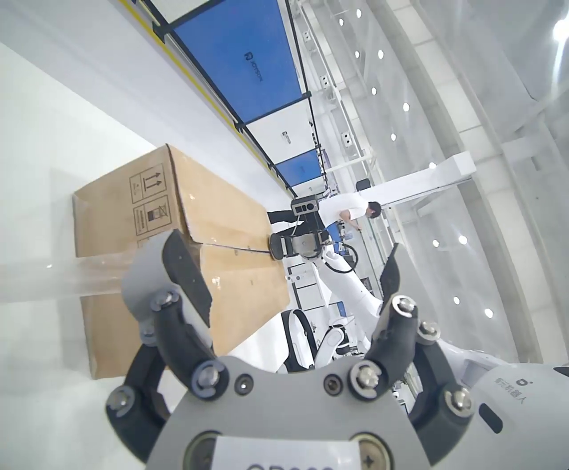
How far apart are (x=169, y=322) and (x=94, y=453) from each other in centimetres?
30.4

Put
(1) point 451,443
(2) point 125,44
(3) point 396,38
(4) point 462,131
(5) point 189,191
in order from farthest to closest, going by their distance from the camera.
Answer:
(3) point 396,38 > (4) point 462,131 > (2) point 125,44 > (5) point 189,191 > (1) point 451,443

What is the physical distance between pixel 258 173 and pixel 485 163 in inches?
209.62

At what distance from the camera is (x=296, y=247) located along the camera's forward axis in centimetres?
48.7

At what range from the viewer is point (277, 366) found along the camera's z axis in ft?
2.333

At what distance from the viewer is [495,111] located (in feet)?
13.541

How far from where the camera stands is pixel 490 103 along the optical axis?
13.703 feet

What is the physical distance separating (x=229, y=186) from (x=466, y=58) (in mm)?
6714

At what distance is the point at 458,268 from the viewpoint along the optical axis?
18.102 feet

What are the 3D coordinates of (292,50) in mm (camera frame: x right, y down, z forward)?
(29, -1932, 2138)

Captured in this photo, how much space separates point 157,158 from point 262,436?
0.274 metres

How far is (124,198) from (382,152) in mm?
8328

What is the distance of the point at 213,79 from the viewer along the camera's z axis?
7.375 feet

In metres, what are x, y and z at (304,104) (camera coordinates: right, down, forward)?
(0.212, -1.788, 2.868)

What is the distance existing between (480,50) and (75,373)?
6641 millimetres

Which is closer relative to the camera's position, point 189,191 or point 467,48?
point 189,191

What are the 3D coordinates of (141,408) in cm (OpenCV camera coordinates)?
(-4.7, 5.5, 6.3)

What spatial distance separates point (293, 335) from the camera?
6.111ft

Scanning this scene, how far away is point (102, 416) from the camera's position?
0.223 metres

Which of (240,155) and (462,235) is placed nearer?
(240,155)

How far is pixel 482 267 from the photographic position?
5.165 meters

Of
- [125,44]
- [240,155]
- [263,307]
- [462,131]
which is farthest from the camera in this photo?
[462,131]

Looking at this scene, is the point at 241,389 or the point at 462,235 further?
the point at 462,235
